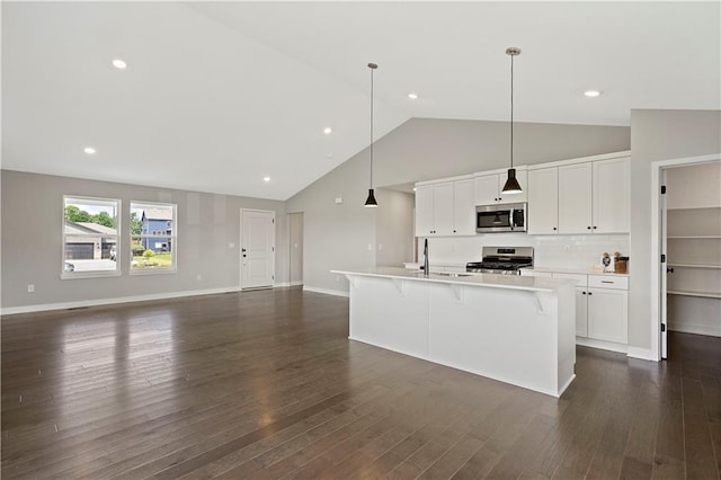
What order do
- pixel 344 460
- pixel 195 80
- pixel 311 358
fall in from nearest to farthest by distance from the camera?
pixel 344 460
pixel 311 358
pixel 195 80

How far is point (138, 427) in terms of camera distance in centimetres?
238

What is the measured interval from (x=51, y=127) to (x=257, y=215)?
4.70 meters

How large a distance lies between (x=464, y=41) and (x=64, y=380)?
4.51 m

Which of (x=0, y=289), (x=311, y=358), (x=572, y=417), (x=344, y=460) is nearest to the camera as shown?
(x=344, y=460)

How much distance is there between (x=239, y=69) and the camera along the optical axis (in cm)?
451

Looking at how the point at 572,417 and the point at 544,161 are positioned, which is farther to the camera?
the point at 544,161

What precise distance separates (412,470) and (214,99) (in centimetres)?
508

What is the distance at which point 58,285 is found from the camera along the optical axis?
6.43m

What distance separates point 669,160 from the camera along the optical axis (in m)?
3.62

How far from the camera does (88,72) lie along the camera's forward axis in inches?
158

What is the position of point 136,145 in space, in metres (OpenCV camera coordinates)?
(-3.67, -1.54, 5.80)

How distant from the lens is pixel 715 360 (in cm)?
369

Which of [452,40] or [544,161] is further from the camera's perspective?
[544,161]

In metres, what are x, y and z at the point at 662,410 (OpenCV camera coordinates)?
(2.24, 1.26, 2.62)

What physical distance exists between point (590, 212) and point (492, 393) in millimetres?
2872

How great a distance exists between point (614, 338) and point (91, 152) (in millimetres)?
7917

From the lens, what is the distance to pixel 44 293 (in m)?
6.30

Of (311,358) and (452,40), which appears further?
(311,358)

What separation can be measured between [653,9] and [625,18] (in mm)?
144

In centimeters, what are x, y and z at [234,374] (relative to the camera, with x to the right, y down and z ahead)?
(-119, 127, 335)

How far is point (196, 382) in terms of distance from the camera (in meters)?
3.16

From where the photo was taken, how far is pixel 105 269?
696 centimetres
